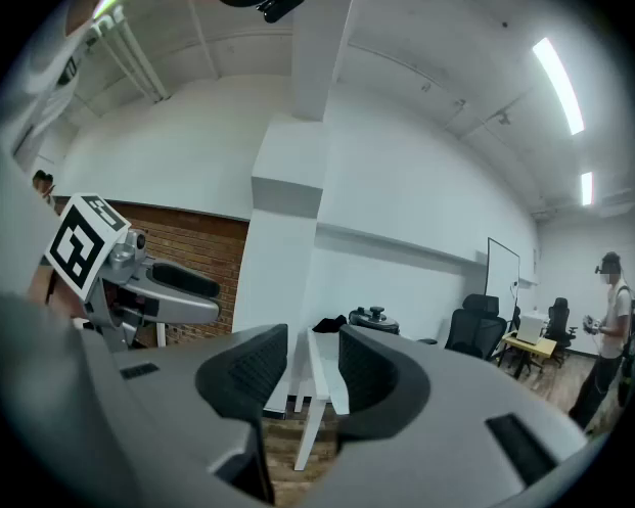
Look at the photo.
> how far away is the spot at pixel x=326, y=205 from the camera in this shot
About 96.9 centimeters from the camera.
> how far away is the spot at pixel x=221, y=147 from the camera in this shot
About 91.2 centimeters from the camera.
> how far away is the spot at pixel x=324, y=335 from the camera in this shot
About 92.1 centimeters from the camera.
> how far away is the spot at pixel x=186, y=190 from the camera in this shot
About 85.8 centimeters from the camera.
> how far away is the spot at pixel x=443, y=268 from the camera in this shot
About 128.0 centimeters from the camera.
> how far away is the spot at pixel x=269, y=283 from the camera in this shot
About 87.2 centimeters from the camera.
